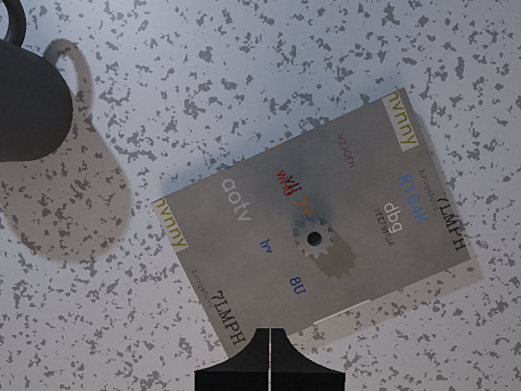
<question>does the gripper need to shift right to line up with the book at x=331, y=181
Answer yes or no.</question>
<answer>yes</answer>
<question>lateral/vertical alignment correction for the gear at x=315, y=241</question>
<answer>Slide 1.3 inches to the right and 1.3 inches up.</answer>
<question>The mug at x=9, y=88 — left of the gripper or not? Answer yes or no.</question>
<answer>yes</answer>
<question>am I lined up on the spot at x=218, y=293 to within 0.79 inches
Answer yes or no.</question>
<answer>no</answer>
